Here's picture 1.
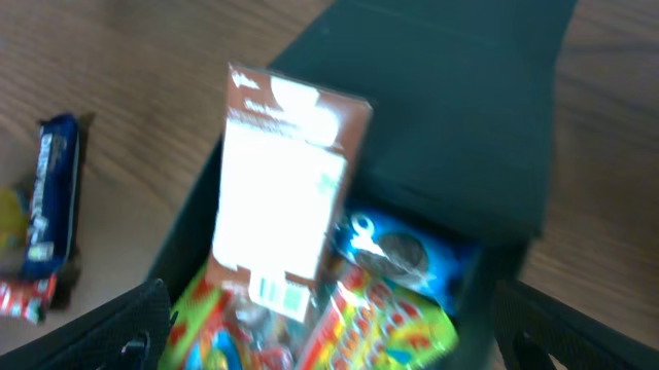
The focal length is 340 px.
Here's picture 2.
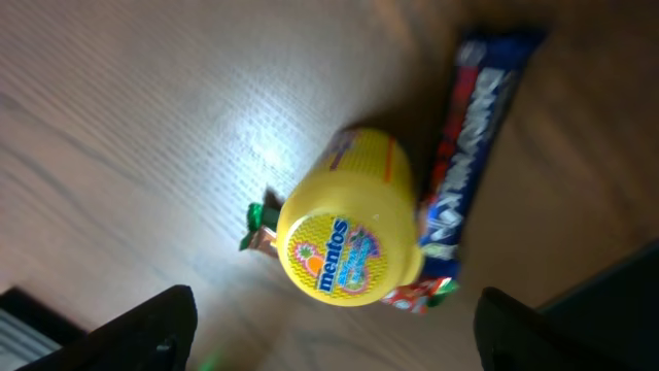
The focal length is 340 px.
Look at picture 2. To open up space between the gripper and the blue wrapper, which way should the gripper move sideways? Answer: left
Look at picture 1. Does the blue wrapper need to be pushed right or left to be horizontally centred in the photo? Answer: right
